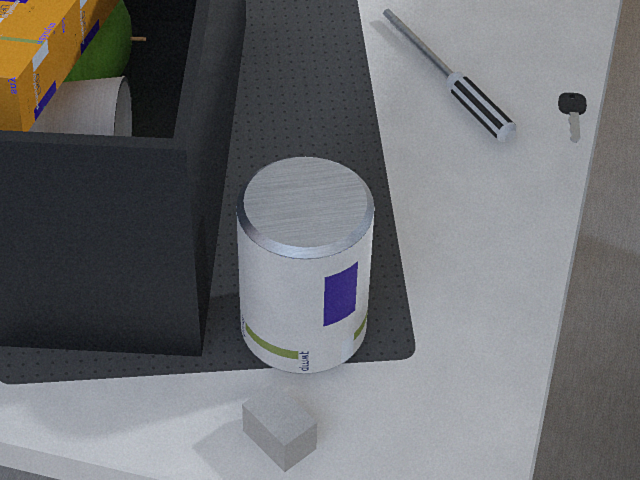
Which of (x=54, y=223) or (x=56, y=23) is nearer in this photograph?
(x=54, y=223)

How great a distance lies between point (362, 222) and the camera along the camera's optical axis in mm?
756

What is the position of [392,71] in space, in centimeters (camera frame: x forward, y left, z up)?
(99.8, -5.1, 11.7)

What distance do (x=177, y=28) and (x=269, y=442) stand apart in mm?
363

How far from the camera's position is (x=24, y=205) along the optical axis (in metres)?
0.74

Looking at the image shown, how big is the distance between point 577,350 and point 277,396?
125.0 centimetres

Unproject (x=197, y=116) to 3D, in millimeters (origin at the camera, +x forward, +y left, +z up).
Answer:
(747, 64, 64)

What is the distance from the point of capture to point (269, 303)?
0.78m

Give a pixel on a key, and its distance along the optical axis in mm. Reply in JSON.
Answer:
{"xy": [573, 109], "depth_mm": 971}

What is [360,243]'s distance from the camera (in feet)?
2.48

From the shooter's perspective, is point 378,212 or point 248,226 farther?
point 378,212

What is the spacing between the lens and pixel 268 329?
0.80 metres

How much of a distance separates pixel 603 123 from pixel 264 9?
52.17 inches

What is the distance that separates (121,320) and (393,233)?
0.616 feet

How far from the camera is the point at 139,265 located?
2.536ft

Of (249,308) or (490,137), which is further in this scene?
(490,137)

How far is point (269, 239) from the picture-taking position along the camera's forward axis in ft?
2.45

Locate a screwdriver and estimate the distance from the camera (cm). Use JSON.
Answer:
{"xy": [461, 87], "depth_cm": 96.7}

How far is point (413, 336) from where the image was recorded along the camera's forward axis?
2.771ft
